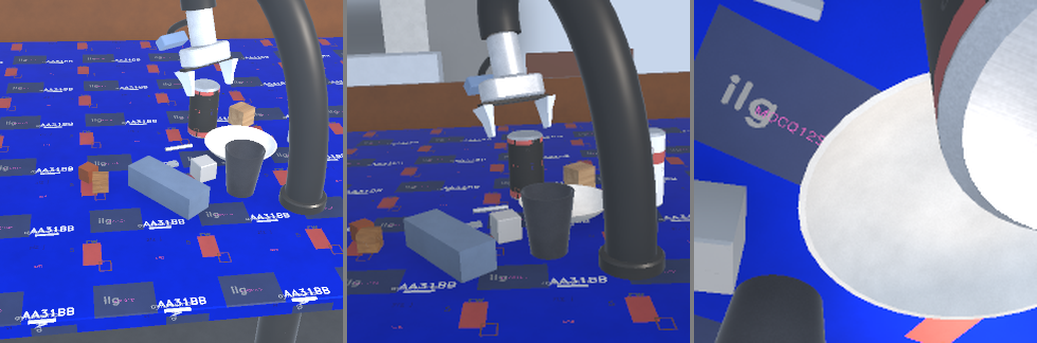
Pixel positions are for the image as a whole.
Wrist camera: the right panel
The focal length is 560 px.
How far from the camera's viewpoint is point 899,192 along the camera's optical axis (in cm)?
26.9

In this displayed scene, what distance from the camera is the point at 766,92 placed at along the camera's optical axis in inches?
9.36

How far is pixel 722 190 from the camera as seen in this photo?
266mm

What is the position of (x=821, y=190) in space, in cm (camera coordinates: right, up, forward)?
(-2.0, -0.9, 24.6)

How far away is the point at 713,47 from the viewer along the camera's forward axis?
0.736 ft

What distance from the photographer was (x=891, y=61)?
0.746 ft

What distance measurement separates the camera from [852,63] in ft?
0.748

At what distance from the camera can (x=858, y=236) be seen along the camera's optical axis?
27.7 centimetres

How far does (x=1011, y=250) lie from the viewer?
290 millimetres

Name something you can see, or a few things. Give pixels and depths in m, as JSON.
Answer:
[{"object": "bowl", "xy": [927, 226], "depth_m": 0.284}, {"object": "cube", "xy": [696, 236], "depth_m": 0.243}]
